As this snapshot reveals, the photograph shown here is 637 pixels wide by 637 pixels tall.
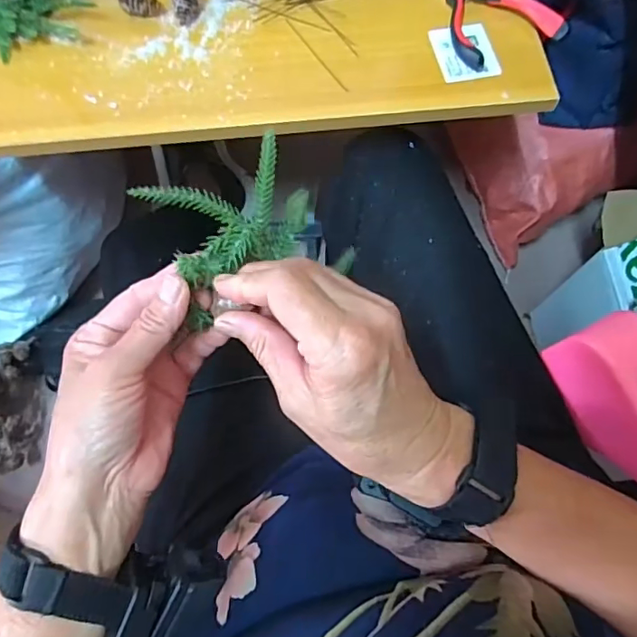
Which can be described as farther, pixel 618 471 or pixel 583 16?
pixel 583 16

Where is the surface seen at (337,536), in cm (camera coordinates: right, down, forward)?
(1.1, 12.9, 30.9)

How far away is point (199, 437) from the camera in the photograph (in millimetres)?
423

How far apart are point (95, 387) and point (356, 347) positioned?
0.129m

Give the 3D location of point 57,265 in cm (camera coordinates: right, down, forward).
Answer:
(-39.3, -8.0, 76.7)

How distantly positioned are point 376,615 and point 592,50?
0.691 meters

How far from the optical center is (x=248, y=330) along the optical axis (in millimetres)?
256

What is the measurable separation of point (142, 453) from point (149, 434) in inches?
0.42

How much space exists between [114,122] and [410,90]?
0.821ft

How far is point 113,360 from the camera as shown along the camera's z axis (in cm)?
25.1

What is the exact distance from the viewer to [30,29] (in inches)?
17.02

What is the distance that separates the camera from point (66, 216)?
73.9cm

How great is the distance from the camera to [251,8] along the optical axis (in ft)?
1.529

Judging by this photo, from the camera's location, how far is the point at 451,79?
44.8 centimetres

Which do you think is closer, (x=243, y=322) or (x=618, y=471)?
(x=243, y=322)

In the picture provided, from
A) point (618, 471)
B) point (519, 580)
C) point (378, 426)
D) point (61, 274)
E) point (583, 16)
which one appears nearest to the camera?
point (378, 426)

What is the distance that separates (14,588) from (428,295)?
352mm

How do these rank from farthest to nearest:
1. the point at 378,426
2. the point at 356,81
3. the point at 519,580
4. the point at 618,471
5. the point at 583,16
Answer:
the point at 583,16 → the point at 356,81 → the point at 618,471 → the point at 519,580 → the point at 378,426

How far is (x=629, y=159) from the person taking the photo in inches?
39.90

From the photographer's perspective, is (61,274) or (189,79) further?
(61,274)

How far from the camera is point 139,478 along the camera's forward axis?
255 mm

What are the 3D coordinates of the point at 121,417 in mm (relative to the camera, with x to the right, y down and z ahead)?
(-94, 47, 244)
